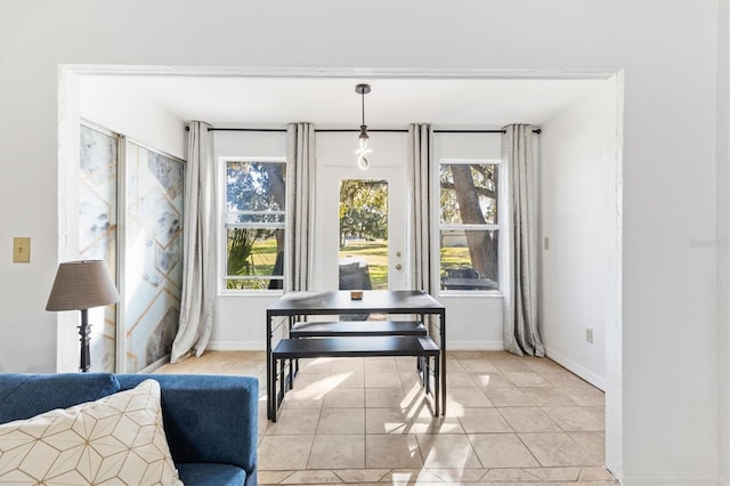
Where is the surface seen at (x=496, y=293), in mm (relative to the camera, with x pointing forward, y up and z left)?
(4051, -573, -1487)

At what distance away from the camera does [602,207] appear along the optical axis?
2982 millimetres

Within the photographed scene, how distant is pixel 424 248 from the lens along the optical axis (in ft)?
12.7

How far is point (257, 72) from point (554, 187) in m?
3.12

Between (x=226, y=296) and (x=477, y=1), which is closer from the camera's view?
(x=477, y=1)

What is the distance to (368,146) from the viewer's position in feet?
13.2

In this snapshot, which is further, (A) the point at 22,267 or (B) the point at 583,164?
(B) the point at 583,164

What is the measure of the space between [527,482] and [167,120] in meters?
4.01

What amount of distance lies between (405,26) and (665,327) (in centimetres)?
200

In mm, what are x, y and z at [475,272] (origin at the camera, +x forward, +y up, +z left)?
(4117, -334, -1263)

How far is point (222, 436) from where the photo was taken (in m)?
1.32

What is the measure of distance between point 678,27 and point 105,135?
3.69 meters

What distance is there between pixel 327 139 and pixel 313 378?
2.47 meters

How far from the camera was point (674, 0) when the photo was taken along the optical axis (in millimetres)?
1808

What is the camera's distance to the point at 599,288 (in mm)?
3027

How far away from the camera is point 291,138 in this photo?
3852 millimetres

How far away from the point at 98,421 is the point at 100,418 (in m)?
0.01

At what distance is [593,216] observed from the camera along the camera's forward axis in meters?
3.09

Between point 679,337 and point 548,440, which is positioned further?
point 548,440

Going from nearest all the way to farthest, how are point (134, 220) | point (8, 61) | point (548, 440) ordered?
point (8, 61), point (548, 440), point (134, 220)

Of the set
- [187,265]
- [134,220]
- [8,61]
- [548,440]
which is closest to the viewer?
[8,61]

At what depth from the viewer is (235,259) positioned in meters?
4.06

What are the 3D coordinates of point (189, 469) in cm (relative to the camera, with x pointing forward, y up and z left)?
(124, -79, 61)
